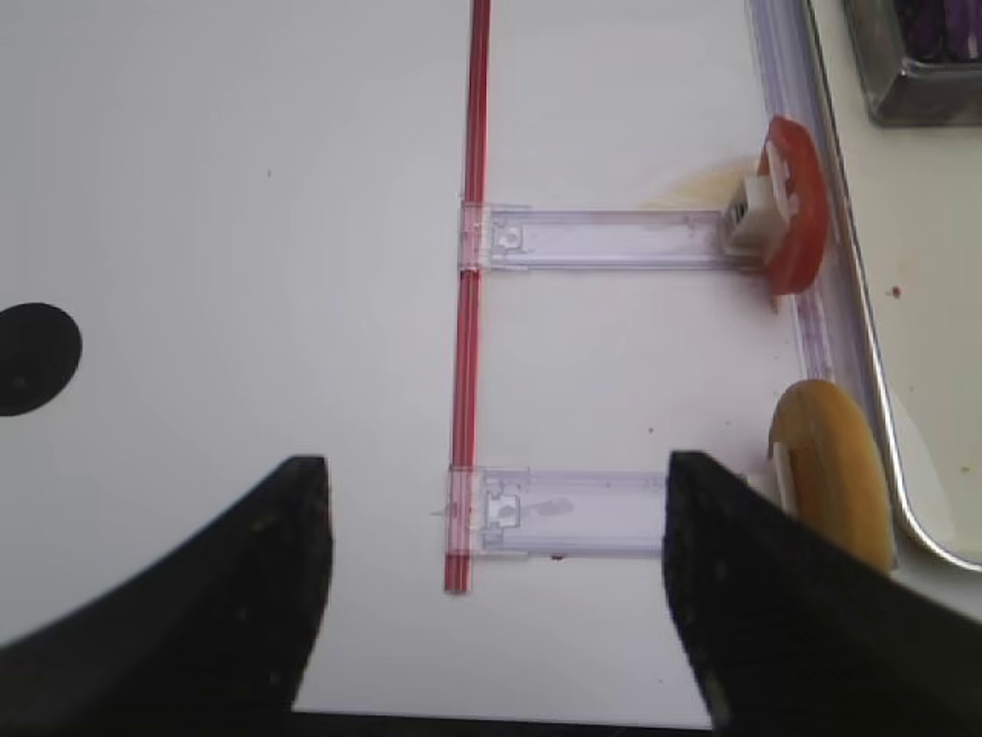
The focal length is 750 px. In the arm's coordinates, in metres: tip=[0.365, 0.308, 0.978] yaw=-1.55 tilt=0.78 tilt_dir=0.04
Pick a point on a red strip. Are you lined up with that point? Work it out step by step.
Red strip: pixel (465, 383)
Where the gripper would land, going straight down: (504, 603)
Offset right in the picture: about -0.017 m
Offset up in the picture: about 0.099 m
Picture right, in the arm's axes = (cos(yaw), sin(yaw)) = (cos(-1.55), sin(-1.55)) = (0.021, -1.000)
Picture up, in the arm's axes = (-sin(yaw), cos(yaw)) = (1.000, 0.021)
Move = offset right * picture right + offset up * picture up = -0.017 * (0.021, -1.000) + 0.099 * (1.000, 0.021) = (0.099, 0.019) m
New position = tip + move = (0.365, 0.308) + (0.099, 0.019) = (0.464, 0.327) m
Distance to move = sqrt(0.099^2 + 0.019^2) = 0.101 m
Lined up (within 0.02 m)? 0.101 >= 0.02, so no
